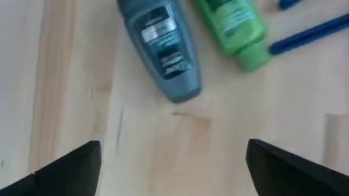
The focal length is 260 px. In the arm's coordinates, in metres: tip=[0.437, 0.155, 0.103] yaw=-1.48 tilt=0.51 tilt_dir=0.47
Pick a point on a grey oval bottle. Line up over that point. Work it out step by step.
Grey oval bottle: at (158, 34)
Going straight down, the gripper lands at: (194, 147)
Error right in the picture: about -0.024 m
Error up in the picture: about 0.082 m
Picture right, in the arm's axes = (cos(yaw), sin(yaw)) = (cos(-1.48), sin(-1.48)) = (0.091, -0.996)
Picture up, in the arm's axes = (-sin(yaw), cos(yaw)) = (0.996, 0.091)
Move = error right * picture right + error up * picture up = -0.024 * (0.091, -0.996) + 0.082 * (0.996, 0.091) = (0.079, 0.031) m
Goal = tip + move = (0.437, 0.155) + (0.079, 0.031) = (0.516, 0.186) m
Distance to move = sqrt(0.079^2 + 0.031^2) = 0.085 m
Lined up already (within 0.02 m)? 0.085 >= 0.02, so no
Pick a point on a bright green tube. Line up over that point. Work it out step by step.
Bright green tube: at (226, 10)
Going straight down, the gripper lands at: (194, 147)
Error right in the picture: about 0.026 m
Error up in the picture: about 0.103 m
Picture right, in the arm's axes = (cos(yaw), sin(yaw)) = (cos(-1.48), sin(-1.48)) = (0.091, -0.996)
Picture up, in the arm's axes = (-sin(yaw), cos(yaw)) = (0.996, 0.091)
Move = error right * picture right + error up * picture up = 0.026 * (0.091, -0.996) + 0.103 * (0.996, 0.091) = (0.105, -0.017) m
Goal = tip + move = (0.437, 0.155) + (0.105, -0.017) = (0.542, 0.138) m
Distance to move = sqrt(0.105^2 + (-0.017)^2) = 0.106 m
Lined up already (within 0.02 m)? 0.106 >= 0.02, so no
